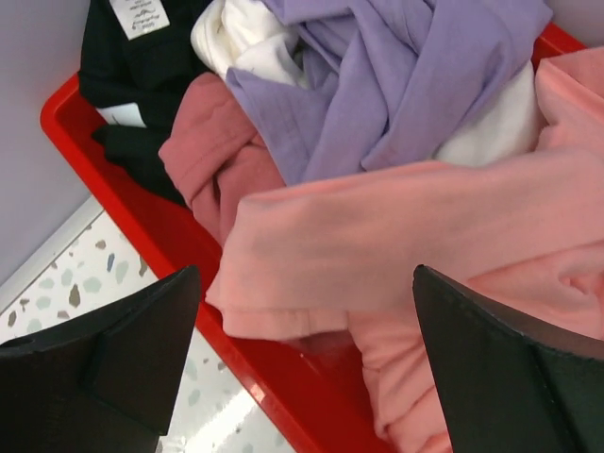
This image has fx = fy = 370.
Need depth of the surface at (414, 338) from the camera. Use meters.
0.229m

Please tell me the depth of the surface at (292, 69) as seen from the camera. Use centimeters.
23.5cm

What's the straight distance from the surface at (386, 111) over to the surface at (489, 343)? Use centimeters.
14.1cm

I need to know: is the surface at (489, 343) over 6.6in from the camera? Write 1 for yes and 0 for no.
0

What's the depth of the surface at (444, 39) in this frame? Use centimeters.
18.8cm

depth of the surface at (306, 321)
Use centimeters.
20.5cm

